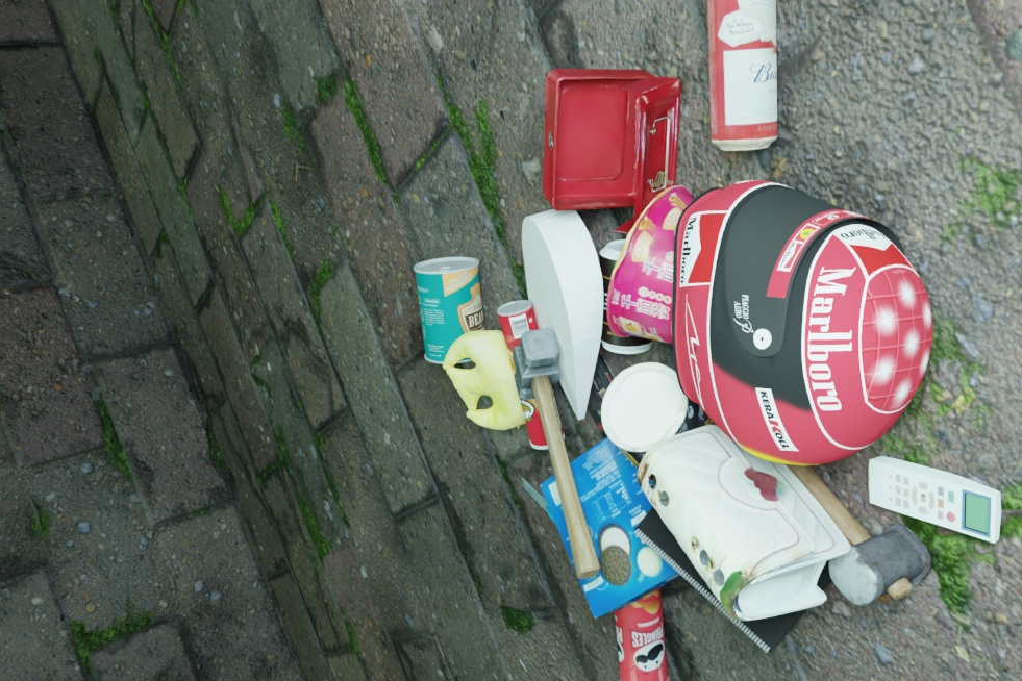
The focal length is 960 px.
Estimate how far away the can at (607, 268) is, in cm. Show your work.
Opposite edges: (604, 245), (634, 354)
True size: about 14.0 cm
Size in the image = sqrt((634 - 604)^2 + (354 - 245)^2) = 113 px
Depth = focal length * true size / size in the image = 960 * 14.0 / 113 = 118.9 cm
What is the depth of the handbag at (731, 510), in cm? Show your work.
Opposite edges: (683, 432), (808, 608)
True size: about 21.8 cm
Size in the image = sqrt((808 - 683)^2 + (608 - 432)^2) = 216 px
Depth = focal length * true size / size in the image = 960 * 21.8 / 216 = 96.9 cm
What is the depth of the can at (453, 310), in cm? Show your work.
Opposite edges: (427, 260), (440, 364)
True size: about 16.3 cm
Size in the image = sqrt((440 - 427)^2 + (364 - 260)^2) = 105 px
Depth = focal length * true size / size in the image = 960 * 16.3 / 105 = 149.0 cm
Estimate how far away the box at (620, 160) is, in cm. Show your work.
Opposite edges: (619, 69), (619, 231)
True size: about 18.4 cm
Size in the image = 231 - 69 = 162 px
Depth = focal length * true size / size in the image = 960 * 18.4 / 162 = 109.0 cm
